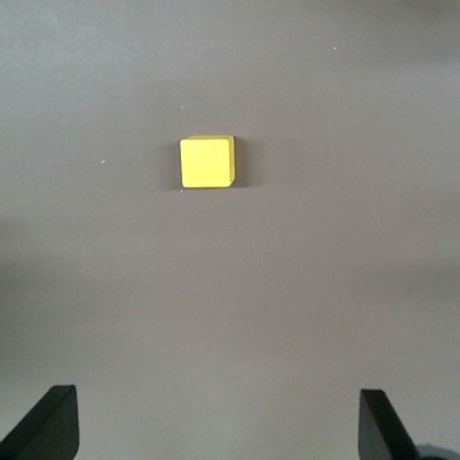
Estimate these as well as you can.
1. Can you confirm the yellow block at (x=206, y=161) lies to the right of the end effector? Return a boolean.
false
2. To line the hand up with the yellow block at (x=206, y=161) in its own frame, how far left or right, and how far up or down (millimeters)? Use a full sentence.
The gripper should go 35 mm to the left and 87 mm up.
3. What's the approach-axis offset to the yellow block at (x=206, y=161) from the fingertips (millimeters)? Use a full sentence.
Only counting the approach direction, the yellow block at (x=206, y=161) is forward of the fingertip plane by 339 mm.
